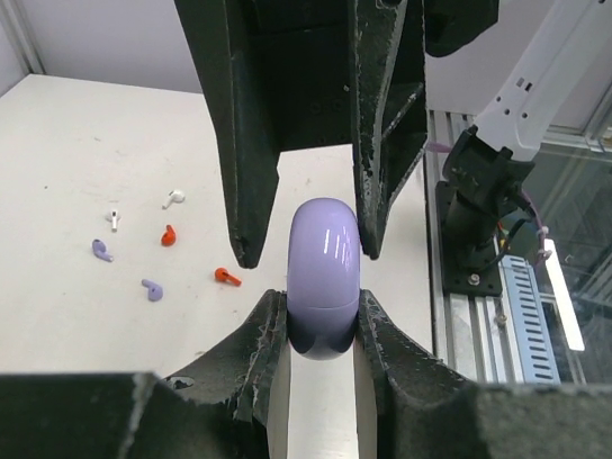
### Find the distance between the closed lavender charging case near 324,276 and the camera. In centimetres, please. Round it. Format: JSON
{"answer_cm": 11}

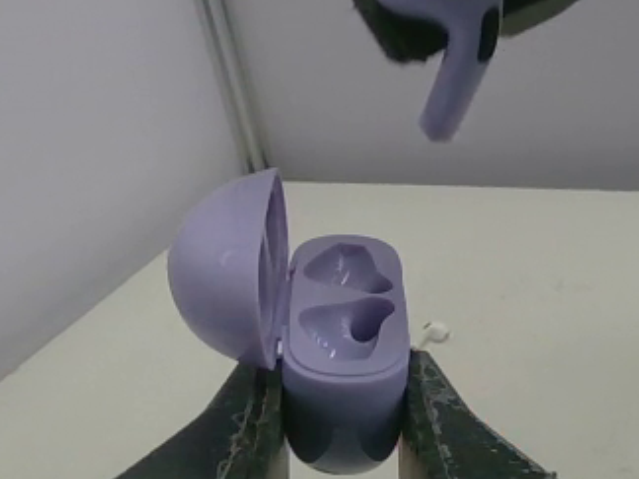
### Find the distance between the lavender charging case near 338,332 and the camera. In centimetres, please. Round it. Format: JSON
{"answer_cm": 13}

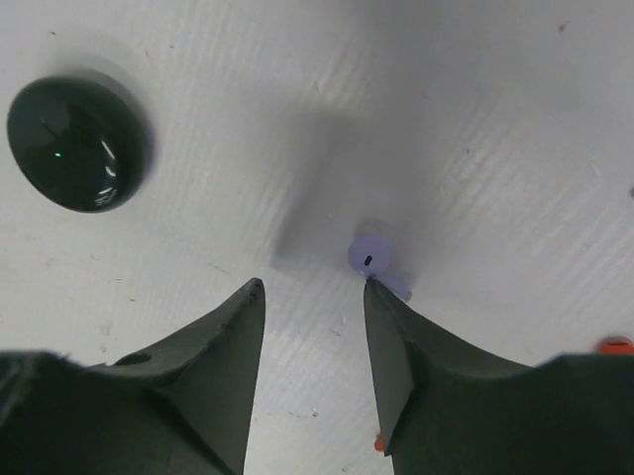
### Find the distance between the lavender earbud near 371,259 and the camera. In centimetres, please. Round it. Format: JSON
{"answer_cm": 15}

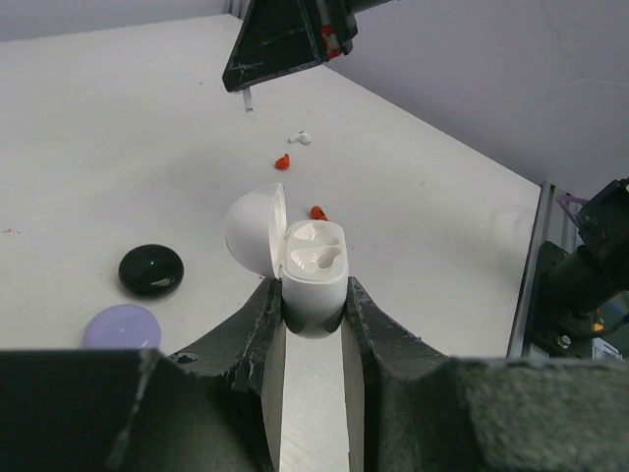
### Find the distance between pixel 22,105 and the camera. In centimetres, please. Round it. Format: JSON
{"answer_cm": 42}

